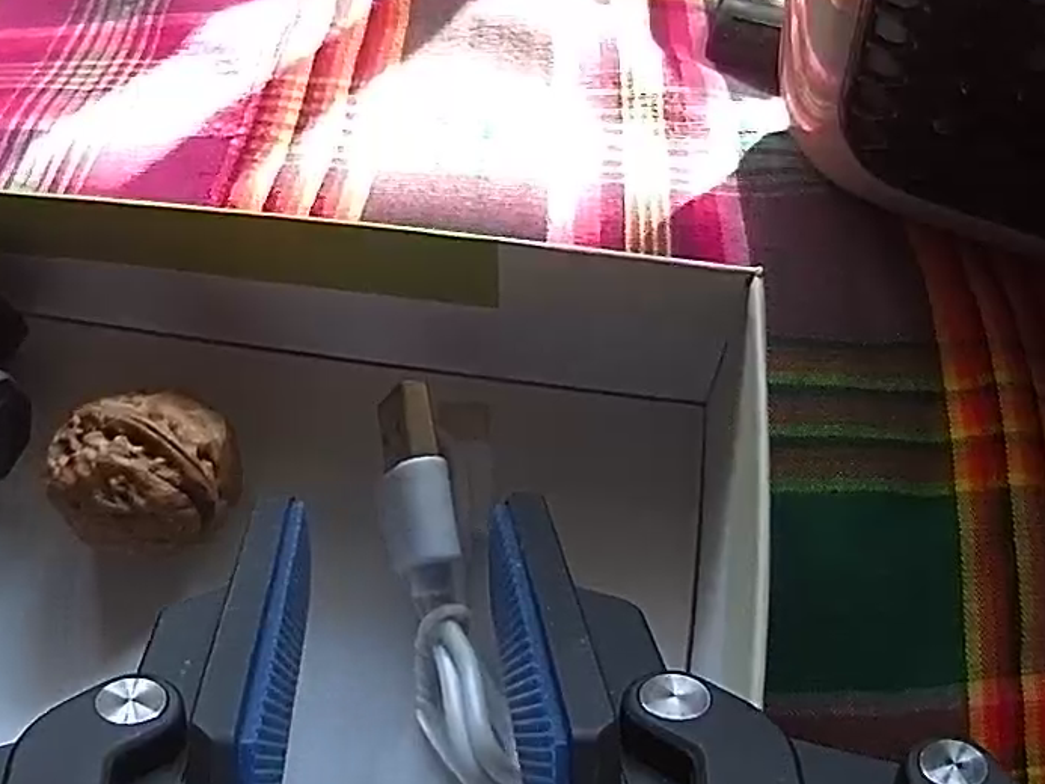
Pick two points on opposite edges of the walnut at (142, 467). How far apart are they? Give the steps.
Real span: about 2.2 cm
Edges: (142, 392), (142, 545)
Span in the image = 545 - 392 = 153 px
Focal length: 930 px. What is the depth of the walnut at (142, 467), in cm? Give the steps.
Distance from the camera = focal length * real span / span in the image = 930 * 2.2 / 153 = 13.4 cm
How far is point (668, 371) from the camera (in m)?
0.141
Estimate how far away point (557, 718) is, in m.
0.075
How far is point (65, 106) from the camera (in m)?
0.215
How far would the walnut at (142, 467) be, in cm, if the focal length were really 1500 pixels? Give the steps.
Distance from the camera = focal length * real span / span in the image = 1500 * 2.2 / 153 = 21.6 cm
